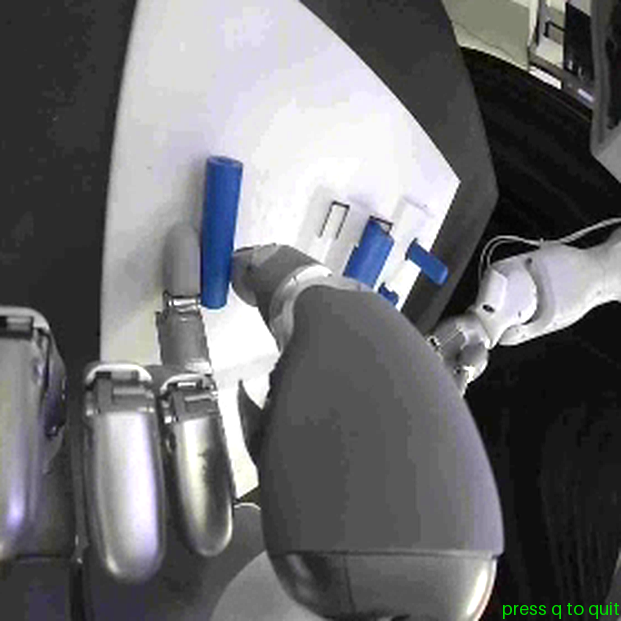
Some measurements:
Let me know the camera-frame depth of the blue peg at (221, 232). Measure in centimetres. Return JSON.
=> {"answer_cm": 12}
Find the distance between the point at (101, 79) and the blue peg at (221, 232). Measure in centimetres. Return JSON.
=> {"answer_cm": 7}
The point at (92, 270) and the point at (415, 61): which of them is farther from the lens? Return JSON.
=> {"answer": "point at (415, 61)"}
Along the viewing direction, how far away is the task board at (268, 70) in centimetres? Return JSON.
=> {"answer_cm": 12}
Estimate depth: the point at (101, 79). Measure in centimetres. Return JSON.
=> {"answer_cm": 7}
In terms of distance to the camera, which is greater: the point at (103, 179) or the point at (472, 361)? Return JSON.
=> {"answer": "point at (472, 361)"}
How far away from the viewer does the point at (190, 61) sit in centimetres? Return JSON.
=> {"answer_cm": 9}
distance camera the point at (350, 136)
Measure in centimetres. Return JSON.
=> {"answer_cm": 18}
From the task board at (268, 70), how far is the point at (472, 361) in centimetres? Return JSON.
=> {"answer_cm": 48}
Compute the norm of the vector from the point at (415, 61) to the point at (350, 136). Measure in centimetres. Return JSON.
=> {"answer_cm": 8}
